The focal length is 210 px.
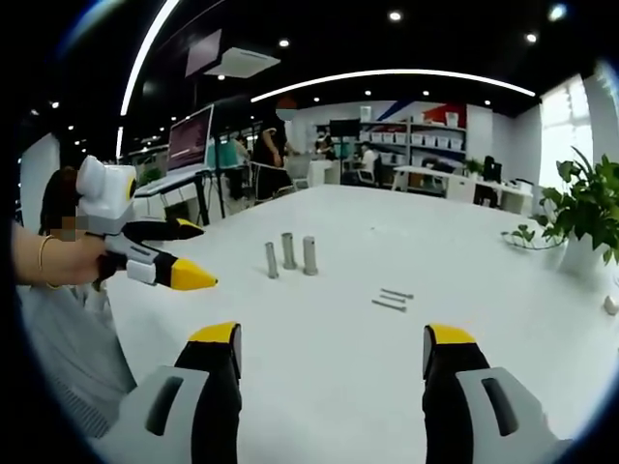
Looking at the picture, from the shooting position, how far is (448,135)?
13.374 feet

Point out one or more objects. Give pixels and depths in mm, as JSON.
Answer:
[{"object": "pins", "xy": [290, 255], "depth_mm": 355}]

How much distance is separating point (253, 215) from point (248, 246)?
245 mm

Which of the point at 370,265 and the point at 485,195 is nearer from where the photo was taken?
the point at 370,265

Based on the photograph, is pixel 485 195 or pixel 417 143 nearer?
pixel 485 195

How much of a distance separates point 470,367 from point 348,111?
6.258 metres

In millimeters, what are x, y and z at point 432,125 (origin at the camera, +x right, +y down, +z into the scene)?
(2851, -2857, 4172)

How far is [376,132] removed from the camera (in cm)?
497.2

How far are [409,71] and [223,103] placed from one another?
137.36 inches

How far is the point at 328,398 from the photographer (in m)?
0.146

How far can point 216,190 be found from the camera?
74.40 inches

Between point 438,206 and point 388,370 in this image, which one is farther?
point 438,206

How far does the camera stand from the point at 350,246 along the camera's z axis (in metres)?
0.439

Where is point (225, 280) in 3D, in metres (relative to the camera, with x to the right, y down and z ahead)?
(-0.169, 0.079, 0.323)

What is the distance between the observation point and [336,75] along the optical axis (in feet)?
10.939

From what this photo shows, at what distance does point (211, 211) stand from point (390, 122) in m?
4.946

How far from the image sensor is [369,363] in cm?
18.2

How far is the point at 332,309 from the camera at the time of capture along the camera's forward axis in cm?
26.5
